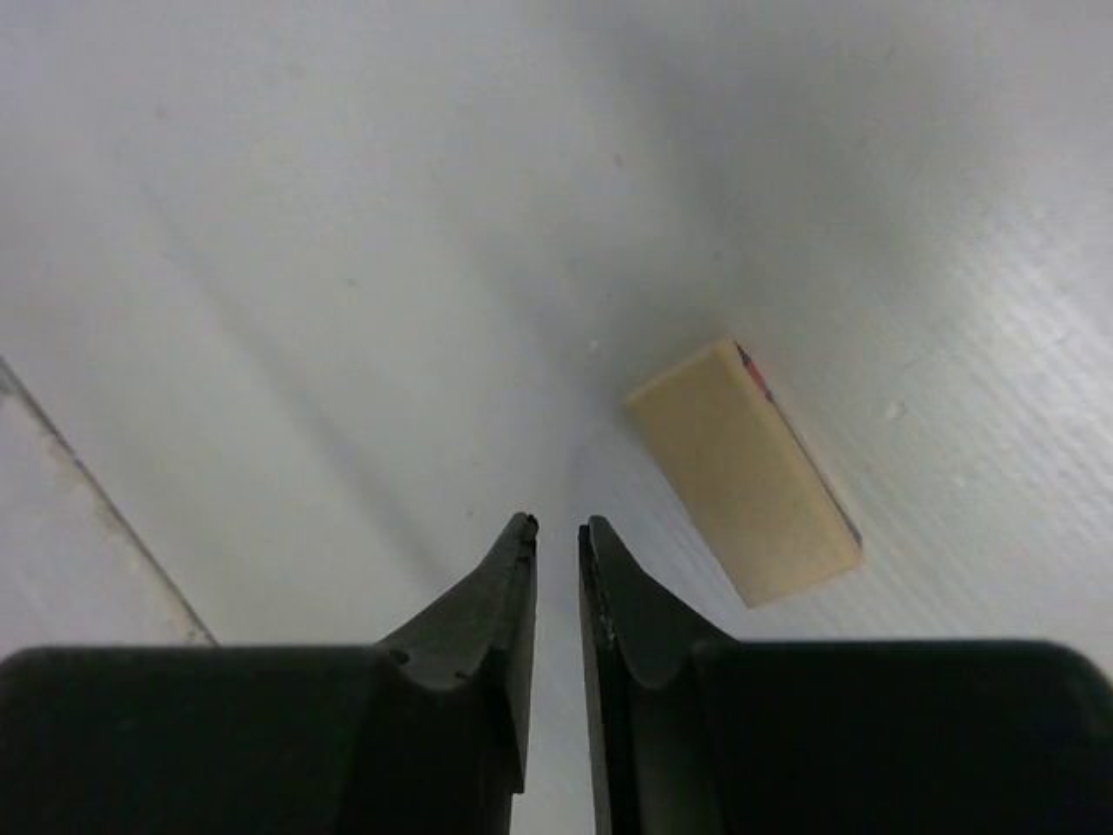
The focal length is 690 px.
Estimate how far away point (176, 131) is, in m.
0.214
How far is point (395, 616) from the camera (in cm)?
22.9
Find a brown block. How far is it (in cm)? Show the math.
Pixel: (689, 439)
Edge pixels: (674, 367), (810, 585)
Span in the image = sqrt((810 - 674)^2 + (585 - 367)^2) = 257 px
Real span: about 5.8 cm
Distance = focal length * real span / span in the image = 690 * 5.8 / 257 = 15.6 cm
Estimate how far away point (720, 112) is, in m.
0.150
